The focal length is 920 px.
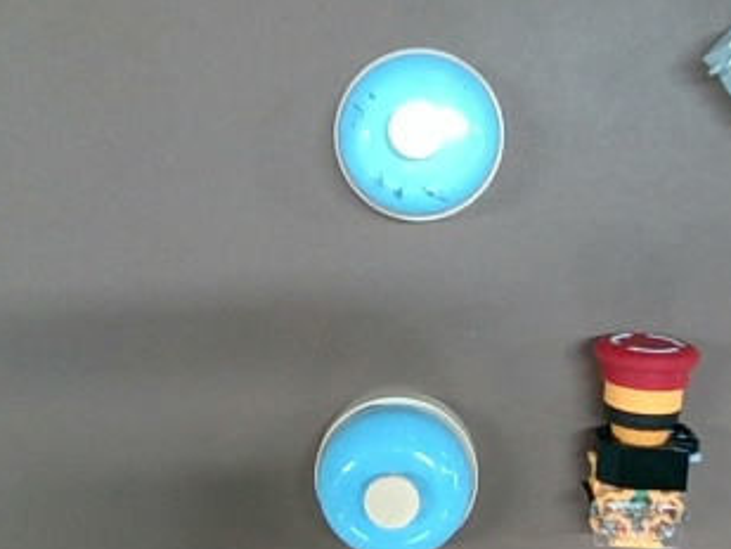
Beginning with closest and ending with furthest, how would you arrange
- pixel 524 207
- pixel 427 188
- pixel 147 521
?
1. pixel 427 188
2. pixel 524 207
3. pixel 147 521

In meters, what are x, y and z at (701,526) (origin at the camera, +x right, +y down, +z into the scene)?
(0.135, 0.101, 0.358)

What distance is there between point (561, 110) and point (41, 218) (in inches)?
8.18

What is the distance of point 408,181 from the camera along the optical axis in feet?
1.059

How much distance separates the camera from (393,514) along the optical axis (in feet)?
1.084

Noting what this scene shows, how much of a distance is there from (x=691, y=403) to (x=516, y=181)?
11.2 cm

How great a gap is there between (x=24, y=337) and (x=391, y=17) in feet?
0.629

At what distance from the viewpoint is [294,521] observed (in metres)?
0.372

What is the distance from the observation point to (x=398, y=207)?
0.333 meters

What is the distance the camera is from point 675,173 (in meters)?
0.347

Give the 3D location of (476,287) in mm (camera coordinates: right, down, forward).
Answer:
(44, 5, 358)

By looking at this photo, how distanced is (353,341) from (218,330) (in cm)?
5.4

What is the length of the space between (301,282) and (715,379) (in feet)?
0.551

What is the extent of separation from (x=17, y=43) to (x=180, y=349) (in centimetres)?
13.4

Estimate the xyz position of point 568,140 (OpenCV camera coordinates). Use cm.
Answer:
(7.9, -5.2, 35.0)

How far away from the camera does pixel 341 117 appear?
335mm

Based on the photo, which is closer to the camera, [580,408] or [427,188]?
[427,188]

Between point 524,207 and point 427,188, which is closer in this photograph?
point 427,188

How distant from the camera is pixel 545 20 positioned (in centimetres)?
34.7

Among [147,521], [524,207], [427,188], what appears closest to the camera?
[427,188]

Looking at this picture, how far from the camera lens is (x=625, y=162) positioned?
34.9 cm

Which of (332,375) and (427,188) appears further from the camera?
(332,375)

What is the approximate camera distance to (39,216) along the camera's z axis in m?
0.369
